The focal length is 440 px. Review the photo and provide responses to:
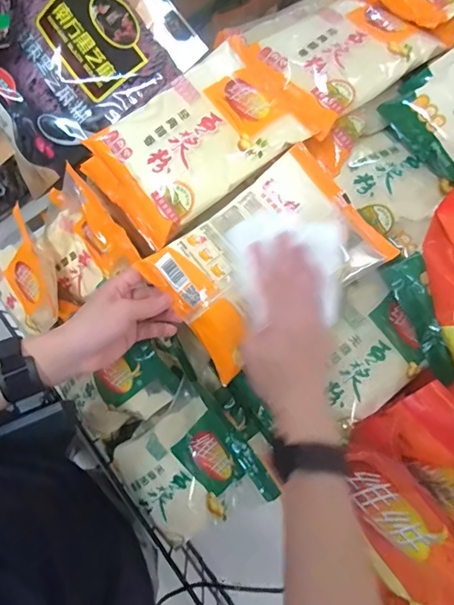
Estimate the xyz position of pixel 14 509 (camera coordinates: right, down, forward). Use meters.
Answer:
(-0.216, 0.207, 0.454)

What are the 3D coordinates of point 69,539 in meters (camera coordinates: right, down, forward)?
(-0.165, 0.242, 0.472)

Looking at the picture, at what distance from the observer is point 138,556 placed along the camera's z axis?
1.933 ft

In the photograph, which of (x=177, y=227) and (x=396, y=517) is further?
(x=396, y=517)

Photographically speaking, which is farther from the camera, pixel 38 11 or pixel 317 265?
pixel 38 11

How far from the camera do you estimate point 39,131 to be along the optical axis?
579 mm

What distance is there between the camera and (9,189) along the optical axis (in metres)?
0.74

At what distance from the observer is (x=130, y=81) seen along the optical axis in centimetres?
56.2

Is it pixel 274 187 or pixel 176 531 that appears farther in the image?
pixel 176 531

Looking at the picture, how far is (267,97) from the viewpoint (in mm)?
505

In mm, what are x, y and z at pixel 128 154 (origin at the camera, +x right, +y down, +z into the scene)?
(-114, -172, 486)

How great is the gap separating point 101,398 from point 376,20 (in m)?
0.59

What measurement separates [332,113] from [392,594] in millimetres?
623

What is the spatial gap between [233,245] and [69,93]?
1.126 feet

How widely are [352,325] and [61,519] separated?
37.8 cm

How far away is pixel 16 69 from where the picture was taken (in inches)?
22.11

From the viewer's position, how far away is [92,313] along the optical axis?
43.4cm

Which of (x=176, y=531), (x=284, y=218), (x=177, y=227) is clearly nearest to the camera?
(x=284, y=218)

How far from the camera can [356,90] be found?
0.53 metres

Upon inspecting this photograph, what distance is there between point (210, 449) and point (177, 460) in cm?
4.3

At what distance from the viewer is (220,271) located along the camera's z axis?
45.8 cm

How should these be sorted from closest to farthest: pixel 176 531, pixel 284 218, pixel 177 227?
pixel 284 218 < pixel 177 227 < pixel 176 531

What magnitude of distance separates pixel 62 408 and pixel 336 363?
299mm
